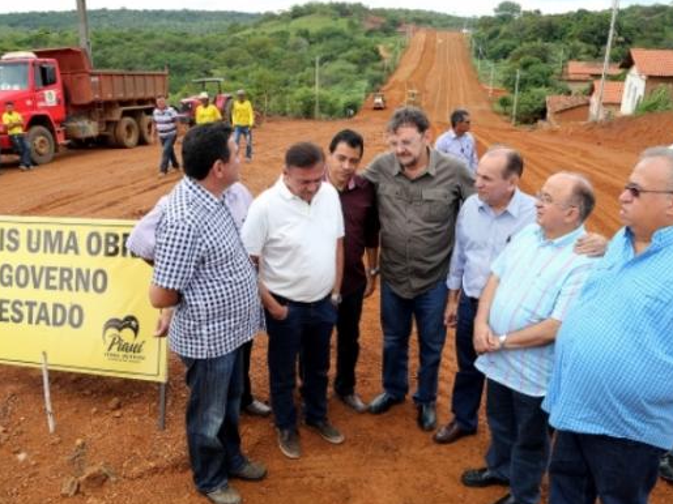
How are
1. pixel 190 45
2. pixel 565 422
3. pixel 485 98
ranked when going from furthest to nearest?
pixel 190 45 → pixel 485 98 → pixel 565 422

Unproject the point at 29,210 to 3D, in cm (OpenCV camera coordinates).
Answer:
(-488, -65, 895)

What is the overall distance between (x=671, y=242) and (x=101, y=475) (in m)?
2.95

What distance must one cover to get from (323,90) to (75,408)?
3575cm

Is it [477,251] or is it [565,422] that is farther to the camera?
[477,251]

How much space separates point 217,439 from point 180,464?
0.55m

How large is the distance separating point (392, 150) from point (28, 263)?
2.38m

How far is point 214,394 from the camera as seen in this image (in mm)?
2758

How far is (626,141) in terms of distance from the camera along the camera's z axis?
19961 mm

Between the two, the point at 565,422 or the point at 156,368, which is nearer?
the point at 565,422

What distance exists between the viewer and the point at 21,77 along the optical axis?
13.0 metres

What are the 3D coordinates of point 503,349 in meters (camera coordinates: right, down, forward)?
(0.78, 0.45, 2.65)

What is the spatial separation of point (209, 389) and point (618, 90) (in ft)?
117

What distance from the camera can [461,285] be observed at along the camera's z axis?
3.33 metres

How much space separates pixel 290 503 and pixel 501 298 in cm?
156

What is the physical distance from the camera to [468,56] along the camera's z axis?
63457mm

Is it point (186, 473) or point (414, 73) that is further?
point (414, 73)

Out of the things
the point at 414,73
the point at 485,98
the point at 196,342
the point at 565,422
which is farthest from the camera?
the point at 414,73

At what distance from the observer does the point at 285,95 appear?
33.4 m

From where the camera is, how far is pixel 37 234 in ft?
11.6

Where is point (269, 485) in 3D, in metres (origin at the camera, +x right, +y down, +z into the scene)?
(-0.37, 1.30, 3.16)

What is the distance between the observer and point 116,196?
10.2 metres

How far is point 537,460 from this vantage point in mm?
2778
